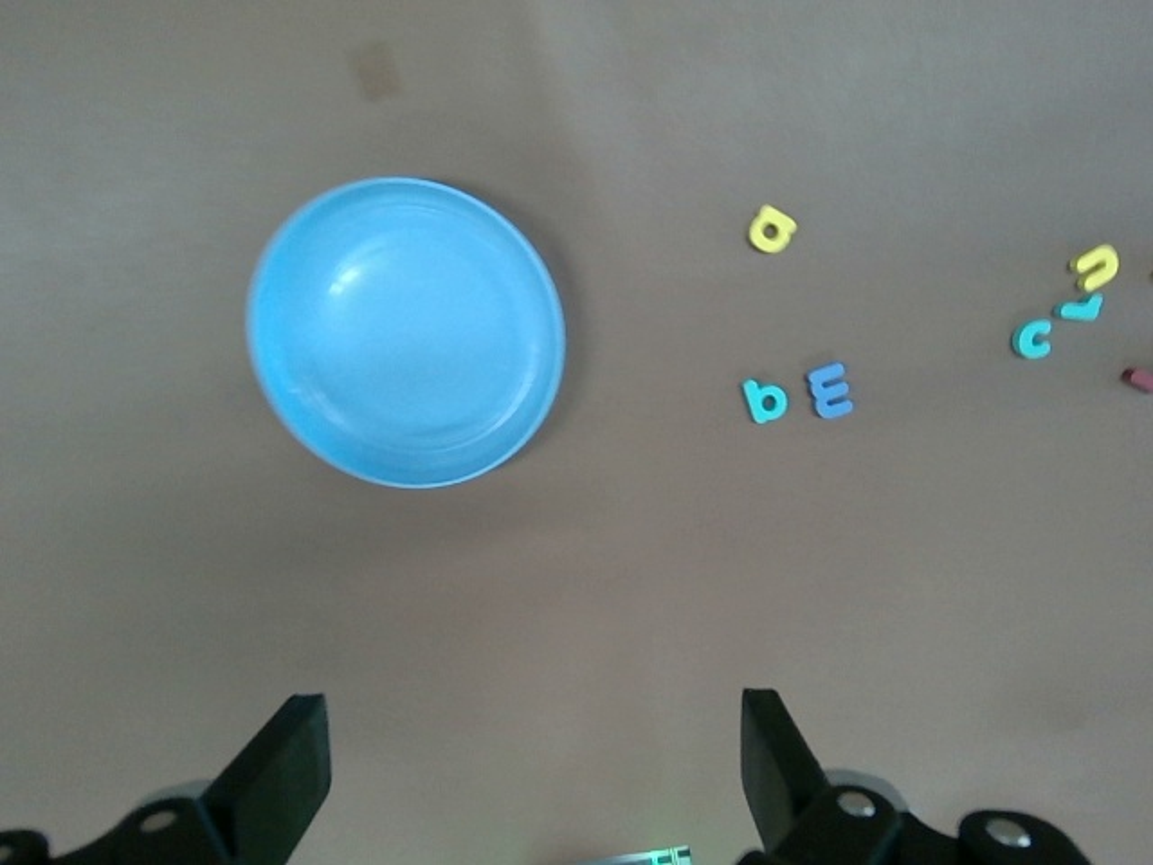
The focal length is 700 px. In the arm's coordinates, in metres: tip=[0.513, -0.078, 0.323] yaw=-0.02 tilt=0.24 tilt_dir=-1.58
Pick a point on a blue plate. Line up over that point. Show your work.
Blue plate: pixel (404, 334)
Where the gripper would land: (564, 375)
Offset right in the image ~ -0.106 m
Offset up in the image ~ 0.031 m
Image right, in the arm's axes = (cos(yaw), sin(yaw)) = (cos(-0.02), sin(-0.02)) = (1.000, -0.020)
Image up, in the arm's axes = (-sin(yaw), cos(yaw)) = (0.020, 1.000)
Move = offset right * image right + offset up * image up = -0.106 * (1.000, -0.020) + 0.031 * (0.020, 1.000) = (-0.105, 0.033) m
Target = tip + move = (0.513, -0.078) + (-0.105, 0.033) = (0.408, -0.045) m
Length of the move = sqrt((-0.105)**2 + 0.033**2) = 0.110 m
Already lined up (within 0.02 m)? 0.110 >= 0.02, so no
